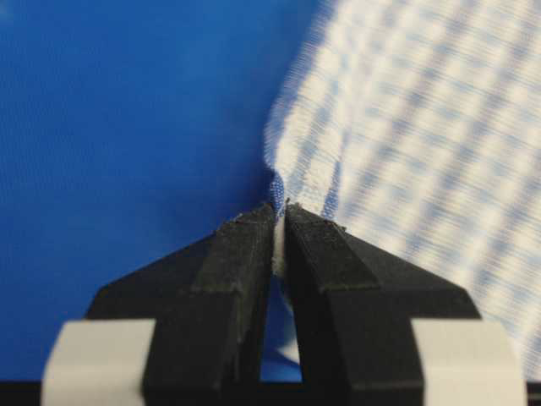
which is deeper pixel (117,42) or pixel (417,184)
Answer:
Pixel (117,42)
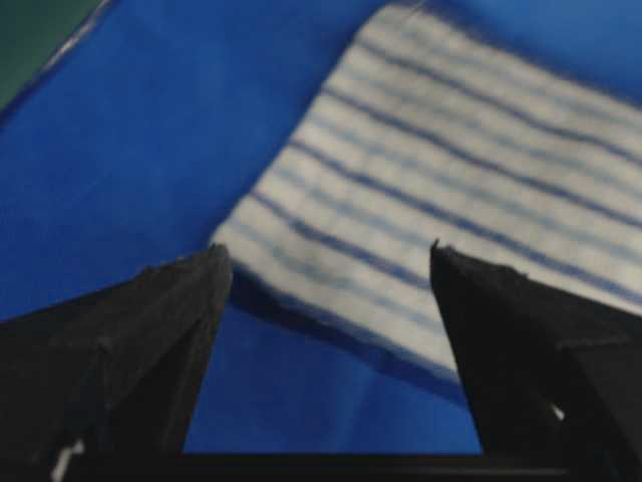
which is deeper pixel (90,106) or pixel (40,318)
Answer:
Pixel (90,106)
